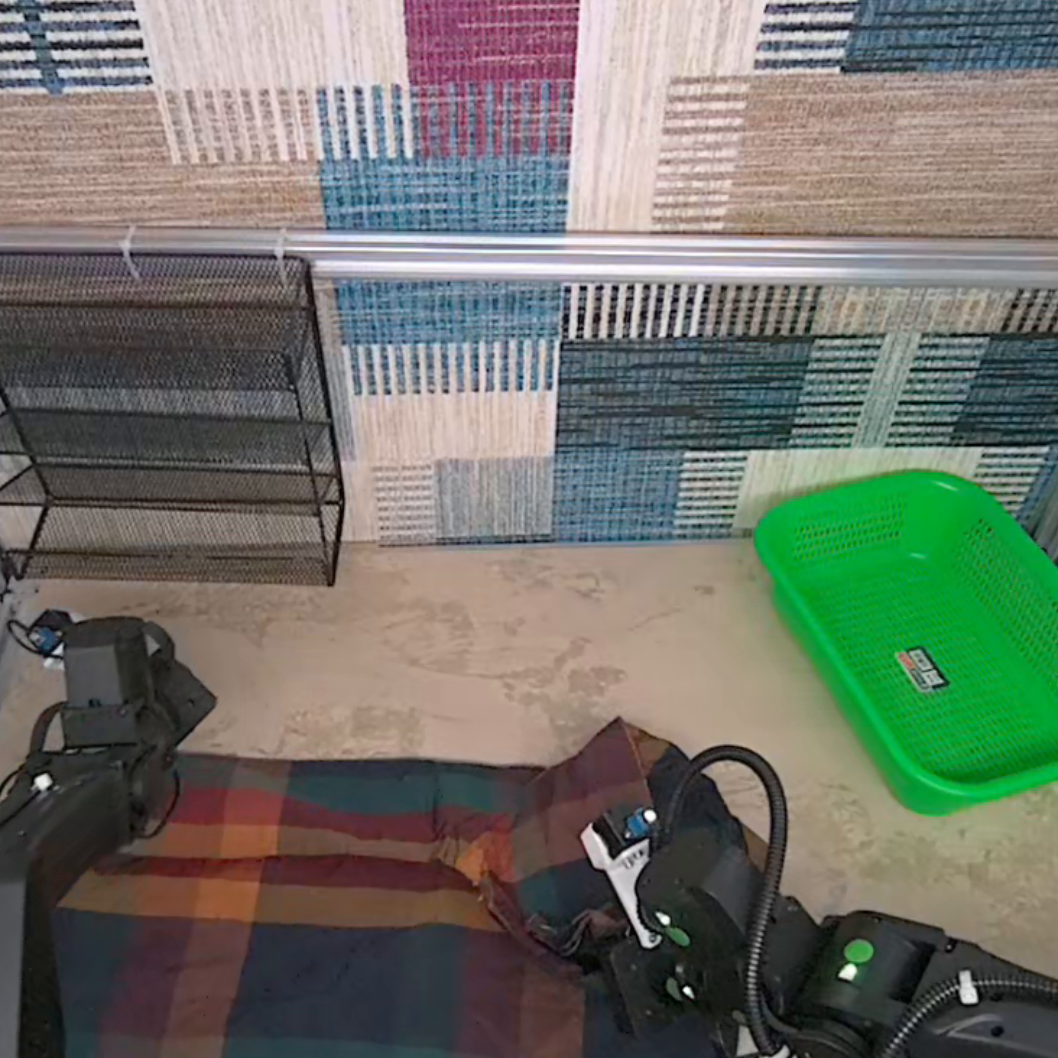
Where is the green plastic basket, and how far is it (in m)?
(963, 671), 1.116 m
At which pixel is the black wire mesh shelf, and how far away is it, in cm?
(200, 443), 116.1 cm
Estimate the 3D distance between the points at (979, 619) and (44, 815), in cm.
95.5
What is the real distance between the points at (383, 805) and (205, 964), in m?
0.202
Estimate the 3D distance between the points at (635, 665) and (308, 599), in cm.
36.0
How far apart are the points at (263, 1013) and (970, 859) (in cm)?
63.3
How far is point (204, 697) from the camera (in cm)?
89.2
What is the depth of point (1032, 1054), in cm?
51.6
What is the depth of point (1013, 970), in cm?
54.9
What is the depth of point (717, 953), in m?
0.627
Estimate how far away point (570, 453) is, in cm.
118.4
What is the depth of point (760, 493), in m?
1.233
